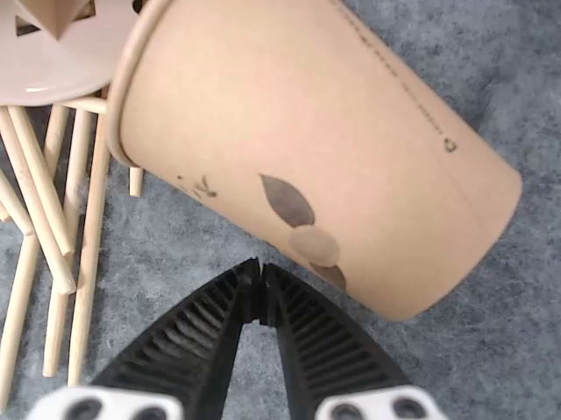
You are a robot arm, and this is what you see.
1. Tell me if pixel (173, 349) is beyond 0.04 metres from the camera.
yes
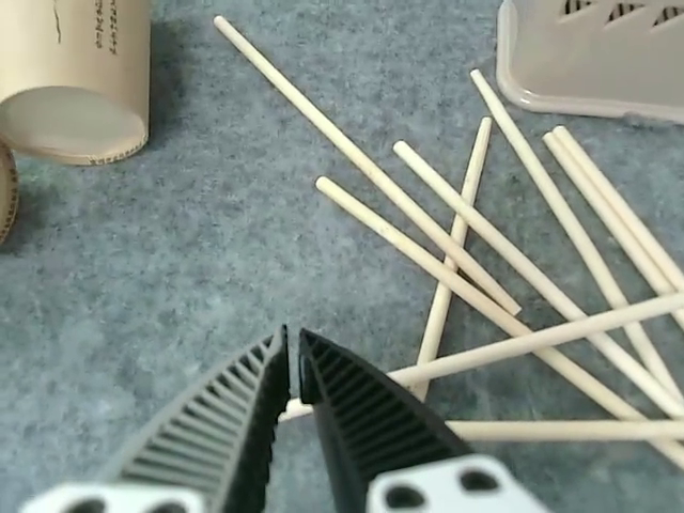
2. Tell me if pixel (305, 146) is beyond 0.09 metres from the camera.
yes
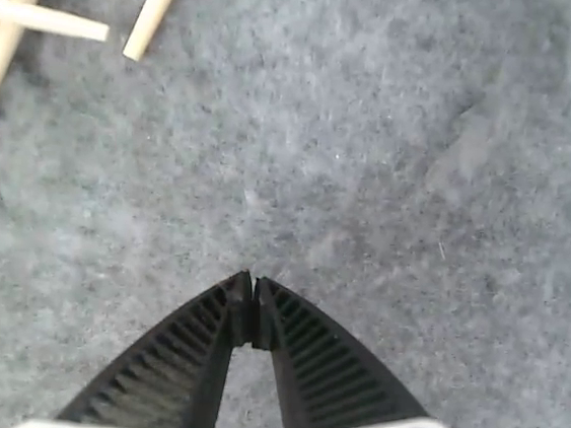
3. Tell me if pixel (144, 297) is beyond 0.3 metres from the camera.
no
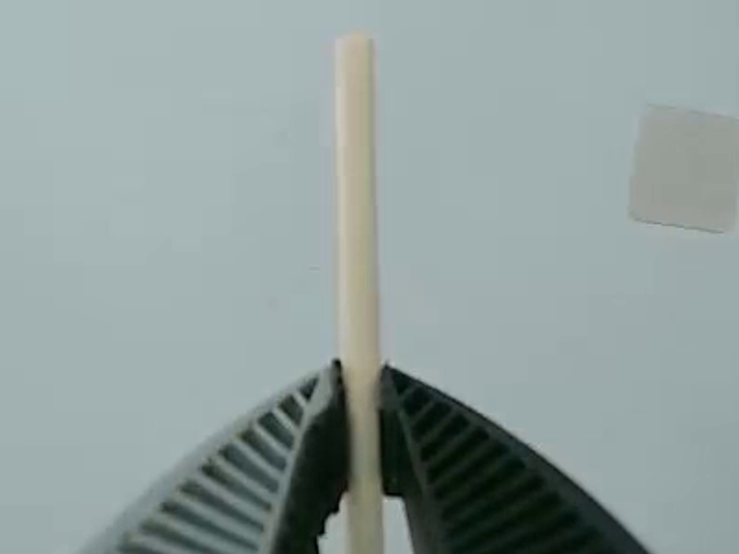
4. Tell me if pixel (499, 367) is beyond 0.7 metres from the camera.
no
